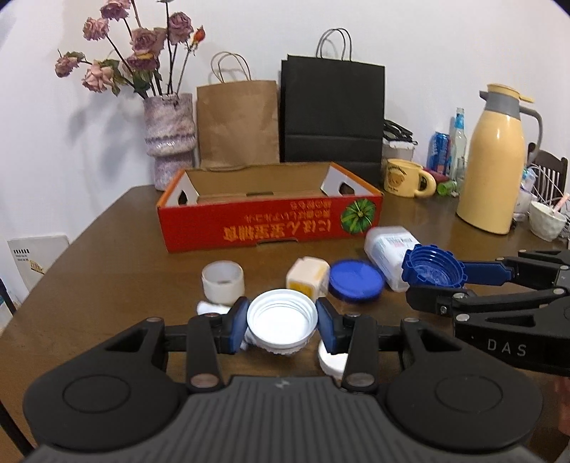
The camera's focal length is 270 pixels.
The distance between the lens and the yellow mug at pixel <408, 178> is 585mm.
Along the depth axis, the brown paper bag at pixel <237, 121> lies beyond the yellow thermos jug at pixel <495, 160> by 222mm.
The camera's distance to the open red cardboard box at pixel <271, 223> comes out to 367mm.
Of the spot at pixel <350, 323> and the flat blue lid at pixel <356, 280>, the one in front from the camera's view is the spot at pixel <350, 323>.
